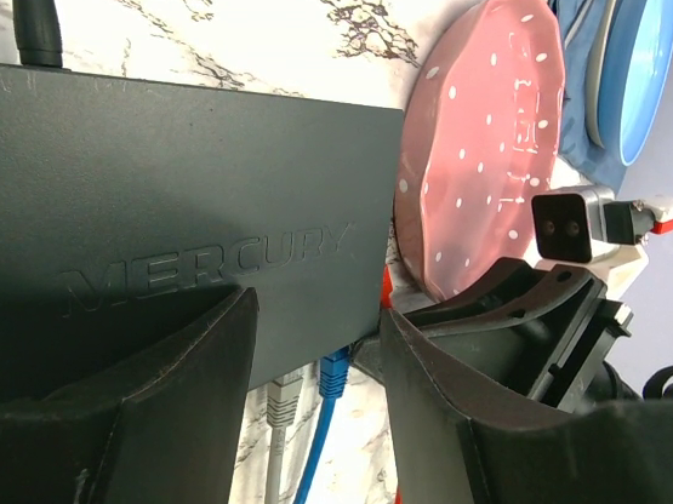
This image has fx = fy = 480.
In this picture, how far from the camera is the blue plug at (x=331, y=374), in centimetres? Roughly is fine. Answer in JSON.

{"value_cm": 22}

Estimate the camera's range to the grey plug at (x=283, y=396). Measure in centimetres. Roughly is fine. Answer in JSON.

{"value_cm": 19}

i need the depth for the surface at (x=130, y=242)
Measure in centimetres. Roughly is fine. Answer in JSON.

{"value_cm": 12}

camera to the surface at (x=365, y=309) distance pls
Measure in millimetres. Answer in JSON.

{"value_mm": 208}

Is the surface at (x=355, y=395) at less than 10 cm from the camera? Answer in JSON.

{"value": false}

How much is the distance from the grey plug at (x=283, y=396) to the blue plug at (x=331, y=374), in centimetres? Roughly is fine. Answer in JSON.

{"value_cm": 3}

